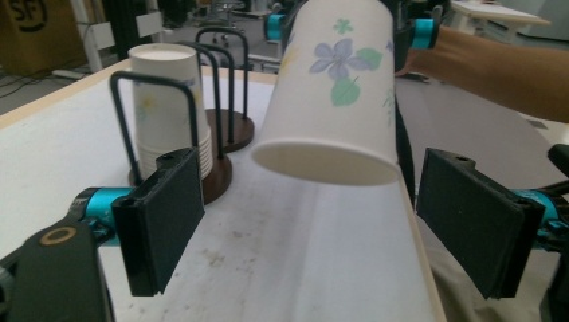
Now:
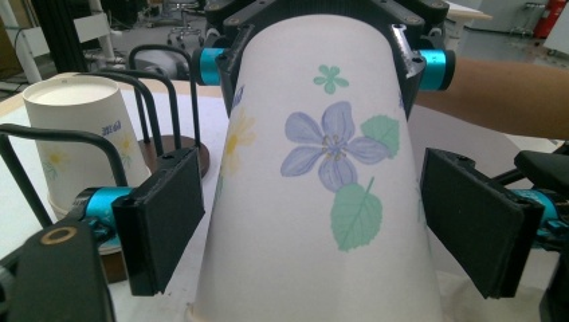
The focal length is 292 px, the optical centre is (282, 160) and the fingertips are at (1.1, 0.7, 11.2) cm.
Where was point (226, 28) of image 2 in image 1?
[286, 2]
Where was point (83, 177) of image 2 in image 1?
[165, 121]
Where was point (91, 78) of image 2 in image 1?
[174, 46]
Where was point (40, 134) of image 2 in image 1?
[143, 78]
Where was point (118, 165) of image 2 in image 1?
[194, 113]
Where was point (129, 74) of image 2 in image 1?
[201, 46]
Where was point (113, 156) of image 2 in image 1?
[191, 103]
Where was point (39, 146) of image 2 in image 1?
[135, 94]
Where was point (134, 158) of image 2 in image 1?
[202, 115]
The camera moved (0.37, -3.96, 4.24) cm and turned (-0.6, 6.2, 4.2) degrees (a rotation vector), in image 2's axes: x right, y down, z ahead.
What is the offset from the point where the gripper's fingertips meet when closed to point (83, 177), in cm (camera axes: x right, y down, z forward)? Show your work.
In image 1: (165, 121)
Lens distortion: small
Corrected for the turn = (165, 121) rotated by (0.6, -6.2, -4.2) degrees = (123, 126)
Parallax in y = 126 - 177 = -51 px
Pixels from centre = 126 - 160 = -34 px
Depth = (focal length · move down - pixels from centre · move ahead) / parallax = (292 · (-3.96) - (-34) · 4.24) / (-51) = (-1156.32 - (-144.16)) / (-51) = -1012.16 / (-51) = 19.8 cm
Right of the camera ≈ -13.7 cm
Down from the camera ≈ 1.2 cm
From the fingertips = (right, down, depth) - fingertips = (-13.7, 1.2, 19.8) - (1.1, 0.7, 11.2) = (-14.8, 0.5, 8.6) cm
Is that point where the fingertips would close? no
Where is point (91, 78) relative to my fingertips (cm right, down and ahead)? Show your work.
In image 1: (174, 46)
Lens distortion: small
Corrected for the turn = (174, 46) rotated by (0.6, -6.2, -4.2) degrees = (127, 47)
Parallax in x = 127 - 91 = 36 px
Pixels from centre = 127 - 282 = -155 px
Depth = (focal length · move right - pixels from centre · move ahead) / parallax = (292 · 0.37 - (-155) · 4.24) / 36 = (108.04 - (-657.2)) / 36 = 765.24 / 36 = 21.3 cm
Right of the camera = (x - centre x) · depth / focal length = (91 - 282) · 21.3 / 292 = -13.9 cm
Down from the camera = (y - centre y) · depth / focal length = (78 - 160) · 21.3 / 292 = -6.0 cm
From the fingertips = (right, down, depth) - fingertips = (-13.9, -6.0, 21.3) - (1.1, 0.7, 11.2) = (-15.0, -6.7, 10.1) cm
Is that point where the fingertips would close? no
